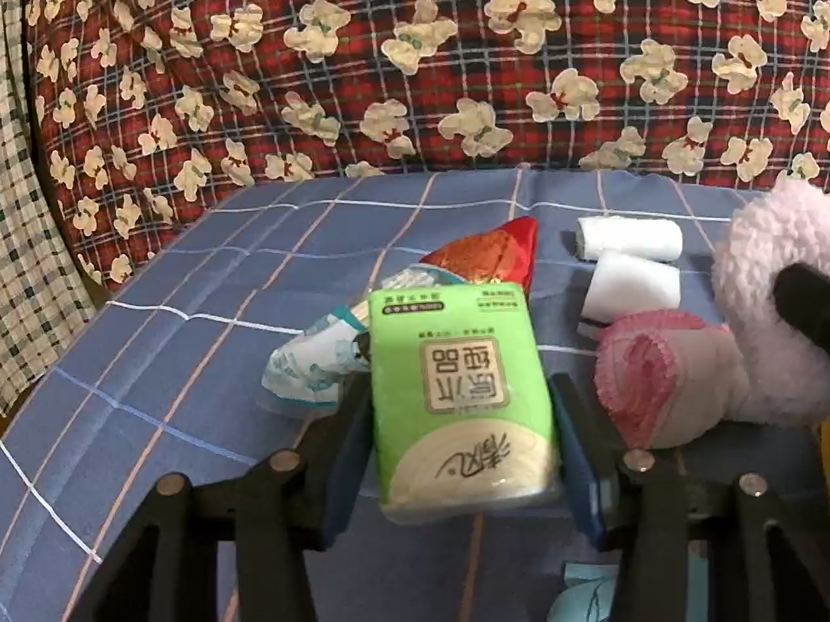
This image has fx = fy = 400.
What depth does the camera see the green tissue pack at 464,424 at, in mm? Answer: Looks like 97 millimeters.
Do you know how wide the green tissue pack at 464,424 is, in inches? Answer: I'd put it at 1.9 inches.
